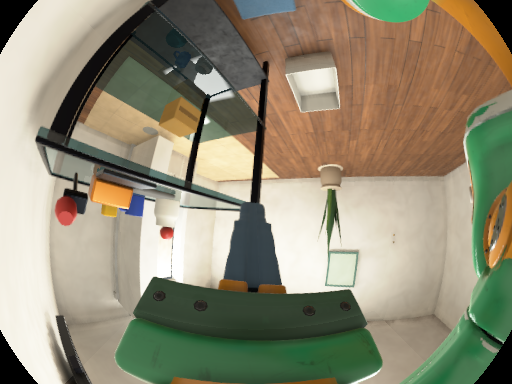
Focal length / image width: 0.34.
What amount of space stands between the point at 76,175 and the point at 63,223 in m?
0.089

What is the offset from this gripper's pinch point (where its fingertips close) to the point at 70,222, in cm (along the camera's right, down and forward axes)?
(-18.0, 1.2, -6.6)

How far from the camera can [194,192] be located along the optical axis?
355 mm

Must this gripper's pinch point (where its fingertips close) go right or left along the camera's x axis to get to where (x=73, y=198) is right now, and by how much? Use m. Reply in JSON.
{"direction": "left", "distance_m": 0.186}

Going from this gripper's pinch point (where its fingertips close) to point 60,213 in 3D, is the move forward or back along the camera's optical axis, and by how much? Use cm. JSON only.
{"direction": "back", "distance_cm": 7.8}

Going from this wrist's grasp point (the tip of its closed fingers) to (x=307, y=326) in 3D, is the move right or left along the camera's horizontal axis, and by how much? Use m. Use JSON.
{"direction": "right", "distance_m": 0.020}

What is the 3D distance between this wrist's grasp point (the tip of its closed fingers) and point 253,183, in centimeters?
52.3

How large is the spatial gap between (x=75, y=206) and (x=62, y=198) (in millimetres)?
18

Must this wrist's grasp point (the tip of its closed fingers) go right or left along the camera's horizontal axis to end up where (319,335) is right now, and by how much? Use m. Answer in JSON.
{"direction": "right", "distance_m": 0.024}

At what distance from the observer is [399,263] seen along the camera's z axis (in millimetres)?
2079

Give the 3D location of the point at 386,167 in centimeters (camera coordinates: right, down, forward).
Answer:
(196.2, -36.8, 210.8)

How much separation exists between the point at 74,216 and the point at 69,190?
2.9cm

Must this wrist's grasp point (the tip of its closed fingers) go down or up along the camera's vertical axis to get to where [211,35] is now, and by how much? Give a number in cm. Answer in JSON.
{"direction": "up", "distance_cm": 68.9}

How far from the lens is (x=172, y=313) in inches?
1.64

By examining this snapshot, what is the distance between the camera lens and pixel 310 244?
9.379ft

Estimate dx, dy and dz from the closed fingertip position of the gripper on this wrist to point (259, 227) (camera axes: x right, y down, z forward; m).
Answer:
(0.006, 0.007, -0.046)

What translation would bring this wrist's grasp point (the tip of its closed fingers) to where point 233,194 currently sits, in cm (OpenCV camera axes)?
(-48.1, 3.6, 358.7)

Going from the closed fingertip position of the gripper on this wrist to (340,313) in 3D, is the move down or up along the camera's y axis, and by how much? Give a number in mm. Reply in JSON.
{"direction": "down", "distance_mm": 26}

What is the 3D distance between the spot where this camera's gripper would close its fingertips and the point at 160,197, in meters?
0.375

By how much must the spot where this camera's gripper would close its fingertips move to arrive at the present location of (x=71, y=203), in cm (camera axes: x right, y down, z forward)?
(-17.9, -0.6, -6.3)
